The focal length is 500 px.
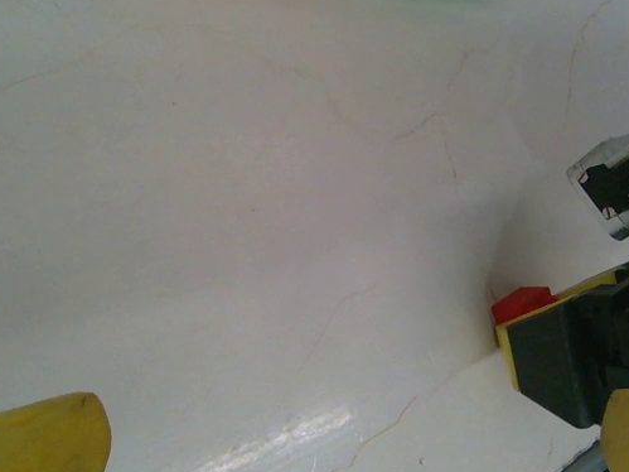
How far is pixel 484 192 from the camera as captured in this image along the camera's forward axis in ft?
0.943

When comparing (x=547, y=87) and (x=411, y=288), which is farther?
(x=547, y=87)

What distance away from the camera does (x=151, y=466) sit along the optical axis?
0.603 feet

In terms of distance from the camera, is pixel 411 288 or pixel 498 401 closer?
pixel 411 288

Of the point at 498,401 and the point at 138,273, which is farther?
the point at 498,401

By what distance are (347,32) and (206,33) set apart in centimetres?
7.4

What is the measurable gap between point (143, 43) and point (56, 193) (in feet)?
0.222

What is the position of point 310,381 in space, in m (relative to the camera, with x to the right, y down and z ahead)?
(-0.001, 0.064, 0.219)

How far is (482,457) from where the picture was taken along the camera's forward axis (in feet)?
0.874

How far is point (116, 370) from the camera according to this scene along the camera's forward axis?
181mm

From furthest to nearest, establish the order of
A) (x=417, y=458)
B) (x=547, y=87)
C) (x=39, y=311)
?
(x=547, y=87) → (x=417, y=458) → (x=39, y=311)

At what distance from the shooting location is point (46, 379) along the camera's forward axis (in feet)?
0.559

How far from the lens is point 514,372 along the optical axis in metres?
0.246

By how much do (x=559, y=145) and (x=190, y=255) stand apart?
0.263 m

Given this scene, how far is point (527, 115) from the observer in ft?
1.037

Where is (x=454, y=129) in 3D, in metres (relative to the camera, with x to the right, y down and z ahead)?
(0.081, -0.061, 0.280)

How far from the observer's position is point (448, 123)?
0.912ft

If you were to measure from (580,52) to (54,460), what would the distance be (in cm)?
40.5

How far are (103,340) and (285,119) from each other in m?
0.118

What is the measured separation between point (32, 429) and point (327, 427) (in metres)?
0.160

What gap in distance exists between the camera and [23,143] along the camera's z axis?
0.570ft

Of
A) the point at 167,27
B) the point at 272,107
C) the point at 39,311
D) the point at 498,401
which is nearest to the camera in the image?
the point at 39,311

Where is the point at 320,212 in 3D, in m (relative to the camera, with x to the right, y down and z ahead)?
(0.003, -0.011, 0.230)
